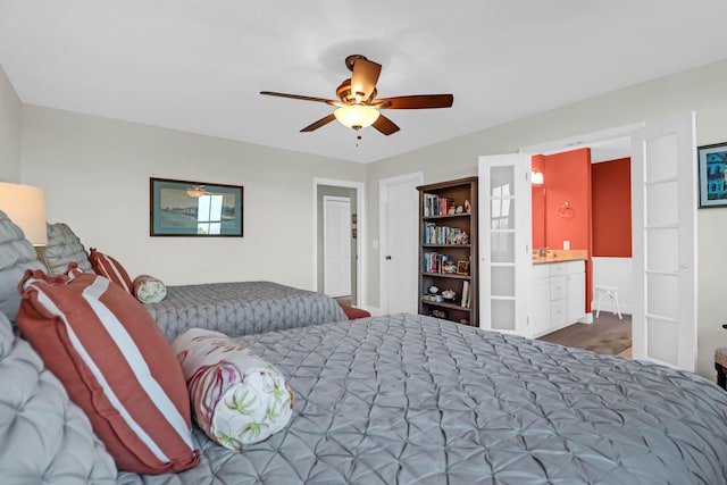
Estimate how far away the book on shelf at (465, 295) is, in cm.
420.7
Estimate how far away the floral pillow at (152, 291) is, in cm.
279.3
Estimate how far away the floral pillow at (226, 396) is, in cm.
85.4
